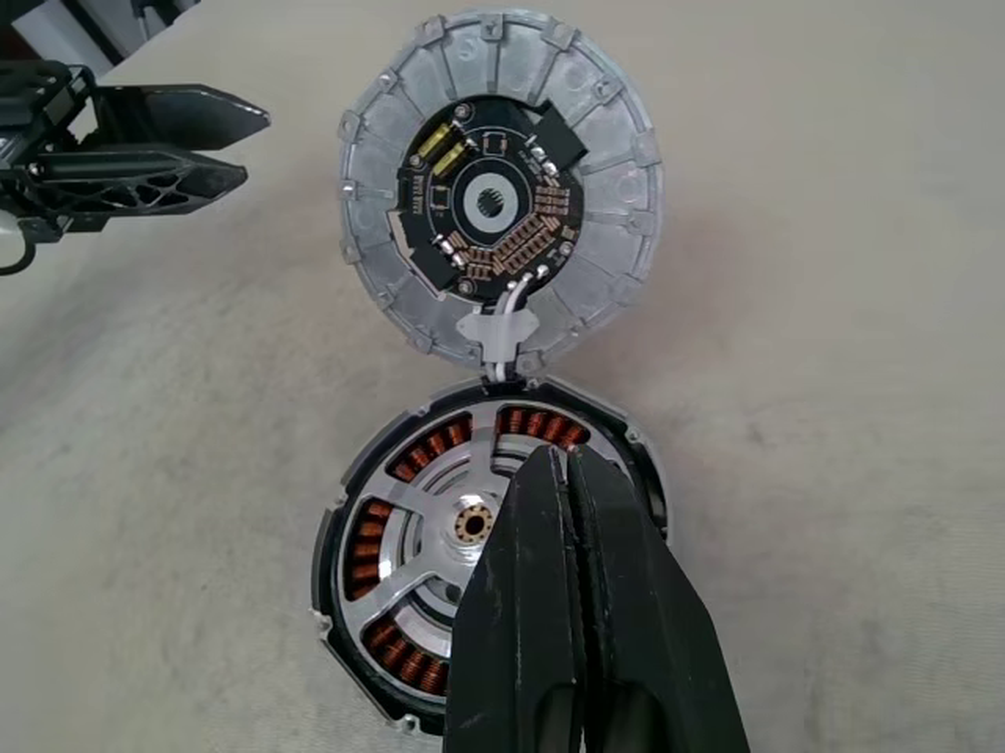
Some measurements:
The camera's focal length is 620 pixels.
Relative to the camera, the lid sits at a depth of 5.9 in.
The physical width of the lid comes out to 3.2 in.
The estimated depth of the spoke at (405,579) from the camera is 5.3 in.
